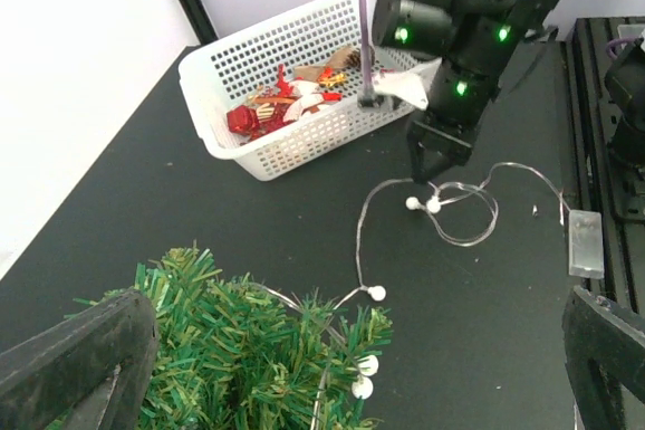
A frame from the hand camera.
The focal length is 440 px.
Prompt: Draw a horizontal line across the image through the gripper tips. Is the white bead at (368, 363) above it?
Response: No.

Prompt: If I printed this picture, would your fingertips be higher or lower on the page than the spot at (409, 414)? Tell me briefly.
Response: The fingertips are higher in the picture.

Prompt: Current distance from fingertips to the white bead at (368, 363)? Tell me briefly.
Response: Close to 25.3 cm.

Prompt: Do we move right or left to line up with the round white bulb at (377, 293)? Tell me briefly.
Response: Hmm, right.

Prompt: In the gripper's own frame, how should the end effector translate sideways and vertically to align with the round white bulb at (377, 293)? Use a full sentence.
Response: The gripper should go 1.5 cm to the right and 26.1 cm down.

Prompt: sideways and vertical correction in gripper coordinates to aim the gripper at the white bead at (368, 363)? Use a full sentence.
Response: The gripper should go 0.4 cm to the right and 20.0 cm down.

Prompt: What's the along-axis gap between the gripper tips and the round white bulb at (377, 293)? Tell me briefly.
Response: It's 29.8 cm.

